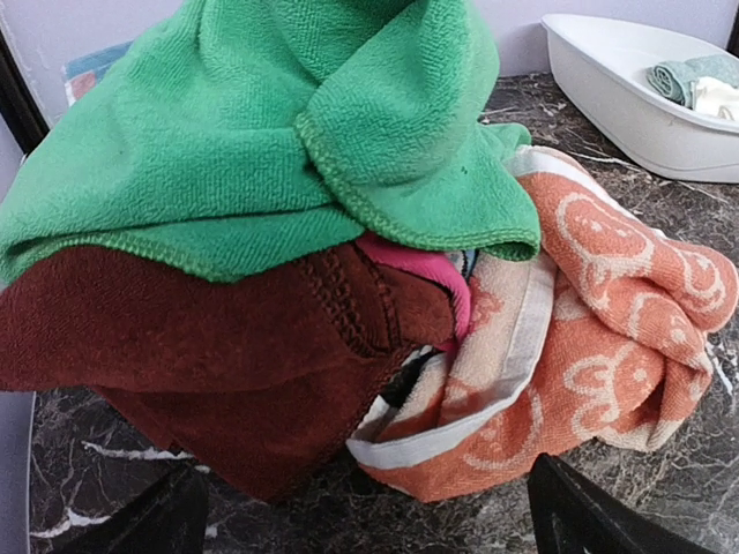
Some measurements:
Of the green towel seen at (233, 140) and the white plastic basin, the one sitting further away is the white plastic basin.
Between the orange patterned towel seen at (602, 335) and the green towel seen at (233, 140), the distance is 170 mm.
